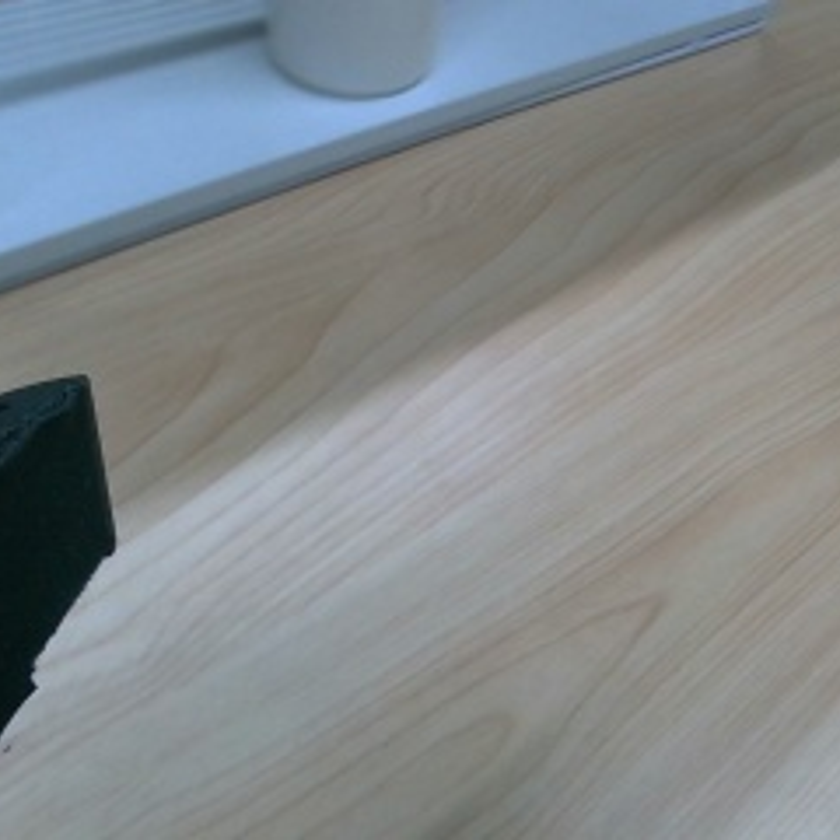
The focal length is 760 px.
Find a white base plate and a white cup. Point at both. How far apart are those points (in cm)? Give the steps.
White base plate: pixel (71, 124), depth ≈ 25.9 cm
White cup: pixel (351, 43), depth ≈ 26.3 cm
Offset across the image ≈ 10.0 cm
Depth offset = 26.3 - 25.9 = 0.4 cm
Distance = √(offset across the image² + depth offset²) = √(10.0² + 0.4²) = 10.0 cm
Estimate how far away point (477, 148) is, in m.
0.30
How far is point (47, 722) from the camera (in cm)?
15.6
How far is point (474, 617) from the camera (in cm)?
18.1
